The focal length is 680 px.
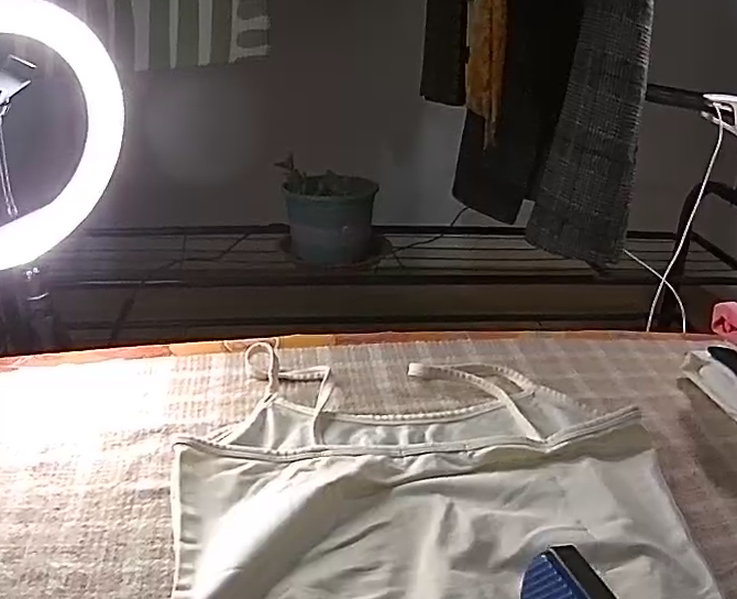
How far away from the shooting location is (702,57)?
1.478 metres

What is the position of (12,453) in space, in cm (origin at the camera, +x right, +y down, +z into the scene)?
(-27.8, 12.0, 47.2)

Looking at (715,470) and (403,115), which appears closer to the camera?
(715,470)

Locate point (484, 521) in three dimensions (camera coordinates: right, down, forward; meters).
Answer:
(0.083, 0.147, 0.440)

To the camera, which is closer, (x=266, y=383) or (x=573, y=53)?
(x=266, y=383)

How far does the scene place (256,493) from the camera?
457 millimetres

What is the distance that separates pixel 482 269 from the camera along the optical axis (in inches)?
45.91

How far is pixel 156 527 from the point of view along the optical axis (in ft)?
1.372

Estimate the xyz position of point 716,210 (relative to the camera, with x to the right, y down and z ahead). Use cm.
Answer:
(91.4, -24.2, 159.1)

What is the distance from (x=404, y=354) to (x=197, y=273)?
20.67 inches

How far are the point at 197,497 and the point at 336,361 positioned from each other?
22.0cm

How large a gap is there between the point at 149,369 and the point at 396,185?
105.9 cm

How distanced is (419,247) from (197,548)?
0.878 m

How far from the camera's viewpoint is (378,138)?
1518mm

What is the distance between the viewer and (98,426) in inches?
20.32

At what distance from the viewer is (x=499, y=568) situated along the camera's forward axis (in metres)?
0.400

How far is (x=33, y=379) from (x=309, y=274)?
1.756 ft

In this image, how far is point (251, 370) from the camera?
613 mm

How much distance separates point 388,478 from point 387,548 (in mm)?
67

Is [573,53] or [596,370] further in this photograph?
[573,53]

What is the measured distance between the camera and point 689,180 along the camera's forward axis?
1.600 metres

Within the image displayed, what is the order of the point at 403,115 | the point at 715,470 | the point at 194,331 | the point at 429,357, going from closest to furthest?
the point at 715,470 < the point at 429,357 < the point at 194,331 < the point at 403,115

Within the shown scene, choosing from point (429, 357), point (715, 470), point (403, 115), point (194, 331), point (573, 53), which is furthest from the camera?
point (403, 115)
